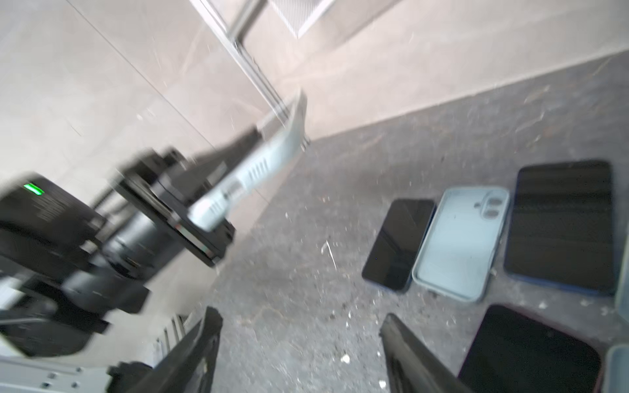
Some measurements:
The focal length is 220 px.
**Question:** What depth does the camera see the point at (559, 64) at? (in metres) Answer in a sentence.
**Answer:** In this image, the depth of the point at (559, 64) is roughly 0.363 m.

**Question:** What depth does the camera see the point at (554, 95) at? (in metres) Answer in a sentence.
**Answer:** In this image, the depth of the point at (554, 95) is roughly 0.330 m.

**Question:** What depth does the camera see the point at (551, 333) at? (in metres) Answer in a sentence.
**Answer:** In this image, the depth of the point at (551, 333) is roughly 0.186 m.

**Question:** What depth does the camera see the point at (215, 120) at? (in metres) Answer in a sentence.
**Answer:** In this image, the depth of the point at (215, 120) is roughly 0.724 m.

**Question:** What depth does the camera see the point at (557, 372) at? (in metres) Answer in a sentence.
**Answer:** In this image, the depth of the point at (557, 372) is roughly 0.172 m.

